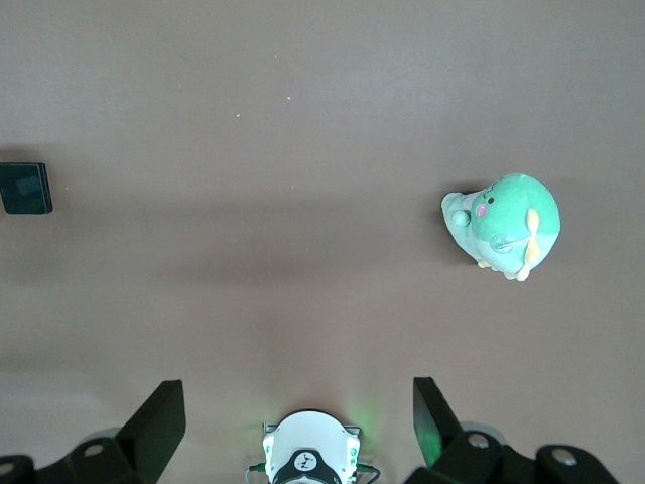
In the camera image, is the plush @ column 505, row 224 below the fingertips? no
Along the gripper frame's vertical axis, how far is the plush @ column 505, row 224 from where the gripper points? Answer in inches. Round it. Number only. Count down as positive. -2
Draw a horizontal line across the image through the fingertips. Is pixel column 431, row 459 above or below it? below
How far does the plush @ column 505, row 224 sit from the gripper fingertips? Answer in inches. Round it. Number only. 15
